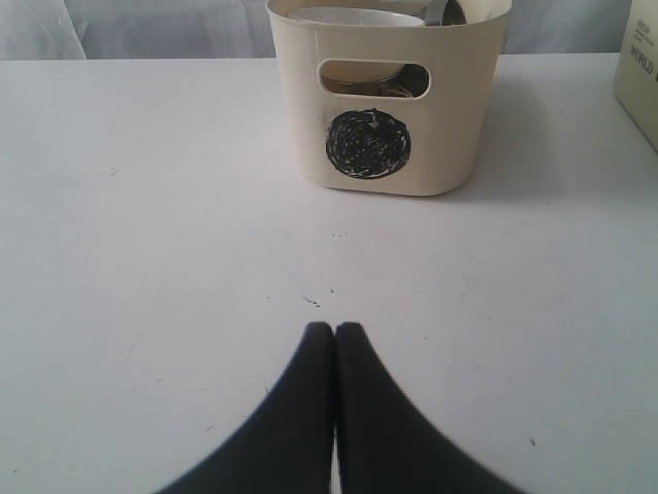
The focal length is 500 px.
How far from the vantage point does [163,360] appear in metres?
0.30

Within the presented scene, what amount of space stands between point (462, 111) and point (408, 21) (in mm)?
114

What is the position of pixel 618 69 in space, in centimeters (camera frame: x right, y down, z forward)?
(30.4, -16.2, 53.5)

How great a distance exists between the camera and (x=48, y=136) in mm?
538

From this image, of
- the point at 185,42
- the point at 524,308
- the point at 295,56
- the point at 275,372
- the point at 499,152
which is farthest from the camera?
the point at 185,42

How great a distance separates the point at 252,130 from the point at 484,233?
0.27 metres

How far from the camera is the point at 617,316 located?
1.033 ft

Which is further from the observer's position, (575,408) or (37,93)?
(37,93)

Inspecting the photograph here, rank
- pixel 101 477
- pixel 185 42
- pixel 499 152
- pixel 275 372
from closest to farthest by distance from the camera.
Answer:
pixel 101 477
pixel 275 372
pixel 499 152
pixel 185 42

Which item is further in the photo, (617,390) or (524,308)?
(524,308)

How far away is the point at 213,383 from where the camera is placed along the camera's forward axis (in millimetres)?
289

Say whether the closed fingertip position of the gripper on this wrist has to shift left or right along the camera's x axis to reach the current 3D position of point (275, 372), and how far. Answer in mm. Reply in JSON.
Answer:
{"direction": "left", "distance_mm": 32}

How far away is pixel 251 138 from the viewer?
20.38 inches

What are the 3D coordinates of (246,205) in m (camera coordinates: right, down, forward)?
(-0.068, -0.016, 0.425)

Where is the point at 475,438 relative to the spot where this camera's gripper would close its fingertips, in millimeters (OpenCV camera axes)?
(73, 76, 137)

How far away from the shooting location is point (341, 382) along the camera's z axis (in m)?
0.09

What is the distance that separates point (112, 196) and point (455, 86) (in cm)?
30.0

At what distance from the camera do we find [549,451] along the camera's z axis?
0.25 m

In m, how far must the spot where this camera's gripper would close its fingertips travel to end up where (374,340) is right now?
0.19

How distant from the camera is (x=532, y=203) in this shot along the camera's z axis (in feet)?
1.34

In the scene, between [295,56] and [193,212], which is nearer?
[295,56]

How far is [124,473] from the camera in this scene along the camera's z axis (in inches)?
9.89

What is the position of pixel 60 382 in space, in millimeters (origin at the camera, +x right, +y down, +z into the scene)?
(-154, 91, 295)

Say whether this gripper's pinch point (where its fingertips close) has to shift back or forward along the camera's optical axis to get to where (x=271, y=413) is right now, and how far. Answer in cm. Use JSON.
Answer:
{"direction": "back", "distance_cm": 4.1}

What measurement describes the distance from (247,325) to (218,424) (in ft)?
0.22

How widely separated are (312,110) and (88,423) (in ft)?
0.82

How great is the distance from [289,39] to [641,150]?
0.34 metres
